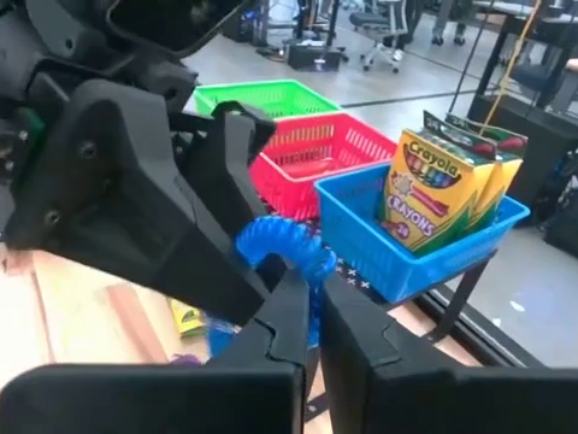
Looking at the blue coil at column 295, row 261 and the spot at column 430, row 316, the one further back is the spot at column 430, row 316.
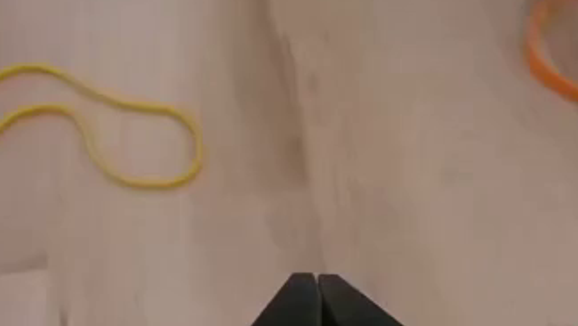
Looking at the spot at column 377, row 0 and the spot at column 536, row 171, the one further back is the spot at column 377, row 0.
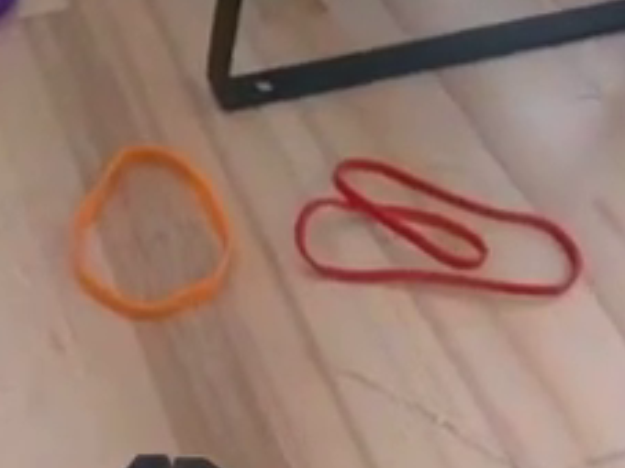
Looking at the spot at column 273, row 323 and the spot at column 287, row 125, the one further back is the spot at column 287, row 125.
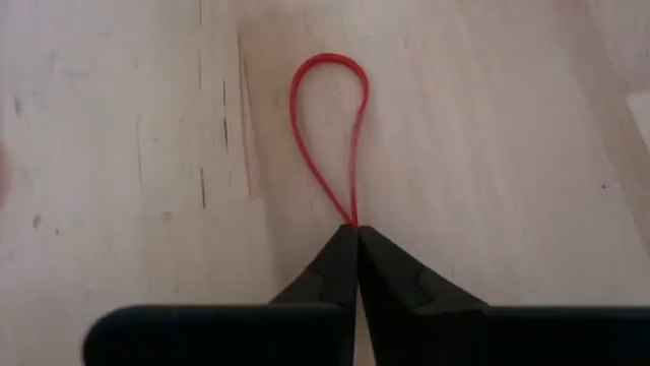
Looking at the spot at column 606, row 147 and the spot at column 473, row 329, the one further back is the spot at column 606, row 147.
